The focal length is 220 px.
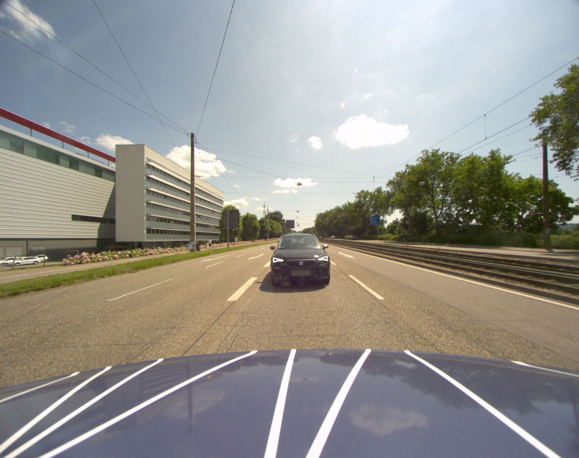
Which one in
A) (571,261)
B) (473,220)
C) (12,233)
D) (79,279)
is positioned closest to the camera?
(79,279)

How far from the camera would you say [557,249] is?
67.1 feet

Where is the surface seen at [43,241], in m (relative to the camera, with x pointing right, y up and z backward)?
(-54.03, -2.76, -49.74)

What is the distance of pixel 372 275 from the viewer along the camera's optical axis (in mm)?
8603

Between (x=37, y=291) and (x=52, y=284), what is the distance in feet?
2.63

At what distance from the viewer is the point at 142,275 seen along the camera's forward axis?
1076 cm

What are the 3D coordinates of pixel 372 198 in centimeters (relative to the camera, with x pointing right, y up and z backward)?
(2711, 961, -7153)

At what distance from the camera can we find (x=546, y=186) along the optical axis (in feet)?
84.1

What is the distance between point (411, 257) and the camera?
15.5 meters

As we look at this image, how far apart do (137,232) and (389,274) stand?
64485 millimetres

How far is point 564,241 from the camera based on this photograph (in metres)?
20.1

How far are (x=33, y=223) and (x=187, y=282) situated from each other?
210ft

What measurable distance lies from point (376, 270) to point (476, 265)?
5.50 metres

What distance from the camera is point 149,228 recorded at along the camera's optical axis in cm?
5868

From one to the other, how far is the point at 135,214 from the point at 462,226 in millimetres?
71416

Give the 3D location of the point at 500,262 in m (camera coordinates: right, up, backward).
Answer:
(12.00, -1.91, -12.18)

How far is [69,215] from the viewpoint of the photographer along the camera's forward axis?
5528 cm

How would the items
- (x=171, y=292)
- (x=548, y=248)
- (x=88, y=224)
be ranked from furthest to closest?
(x=88, y=224)
(x=548, y=248)
(x=171, y=292)

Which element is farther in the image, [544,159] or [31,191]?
[31,191]

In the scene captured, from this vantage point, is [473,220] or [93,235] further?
[93,235]

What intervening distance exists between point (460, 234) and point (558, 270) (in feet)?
95.7

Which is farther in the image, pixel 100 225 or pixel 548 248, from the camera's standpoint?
pixel 100 225

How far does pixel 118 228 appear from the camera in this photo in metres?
57.5
